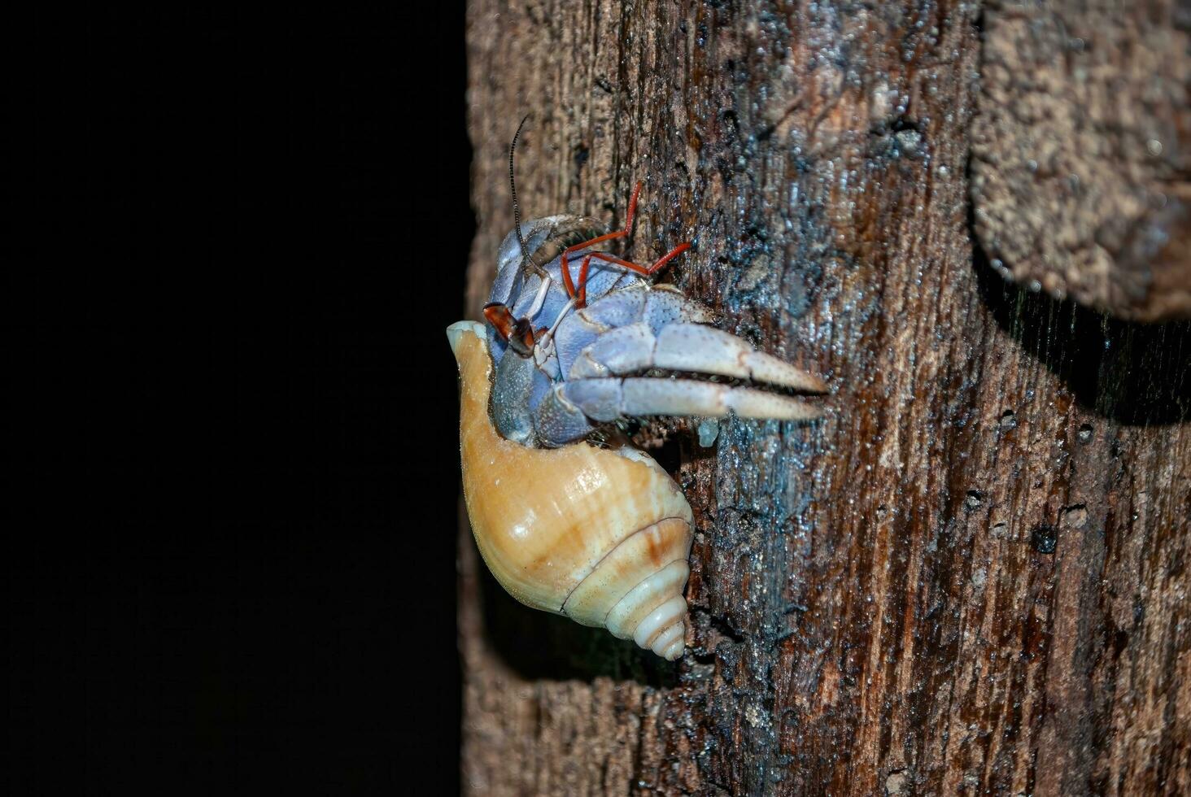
Prompt: To pick up the hermit crab, how wide is it across?
Response: About 1.9 inches.

Prompt: Distance, the snail shell at (573, 520) to the hermit crab at (570, 411)?
Response: About 0.6 inches.

Prompt: Give me the depth of the hermit crab.
Response: About 6.9 inches.

Prompt: Let me know the depth of the snail shell at (573, 520).
Response: About 6.7 inches.

Prompt: What is the true length of the hermit crab, not its size in pixels?
Response: About 2.7 inches.

Prompt: Please estimate the real-world length of the snail shell at (573, 520), taking its longest visible dimension.
Response: About 2.1 inches.

